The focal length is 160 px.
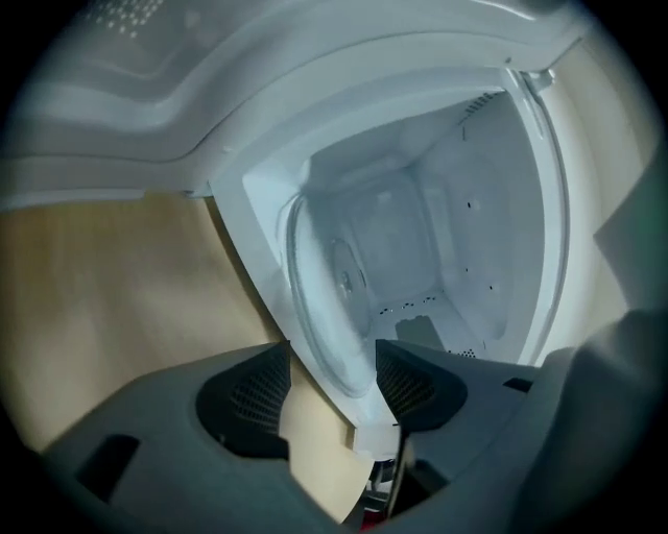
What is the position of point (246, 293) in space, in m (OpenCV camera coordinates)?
(-0.071, 0.023, 0.117)

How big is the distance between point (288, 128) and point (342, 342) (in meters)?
0.192

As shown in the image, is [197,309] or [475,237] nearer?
[197,309]

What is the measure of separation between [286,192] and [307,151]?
5.1cm

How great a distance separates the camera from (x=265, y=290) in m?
0.106

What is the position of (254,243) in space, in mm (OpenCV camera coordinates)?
(-52, -14, 95)

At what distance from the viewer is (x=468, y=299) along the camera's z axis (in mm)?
221

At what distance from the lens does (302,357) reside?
125mm

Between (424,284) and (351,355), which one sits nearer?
(351,355)

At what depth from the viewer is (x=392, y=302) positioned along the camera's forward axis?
355 mm

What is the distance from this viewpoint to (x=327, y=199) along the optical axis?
10.87 inches

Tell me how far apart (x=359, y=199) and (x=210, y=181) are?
0.898 feet

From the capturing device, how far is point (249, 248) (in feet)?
0.317

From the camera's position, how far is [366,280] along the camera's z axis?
14.33 inches

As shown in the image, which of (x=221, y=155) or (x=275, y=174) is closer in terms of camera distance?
(x=221, y=155)

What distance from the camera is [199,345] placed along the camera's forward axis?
72 mm

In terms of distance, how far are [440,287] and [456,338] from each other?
0.139 metres

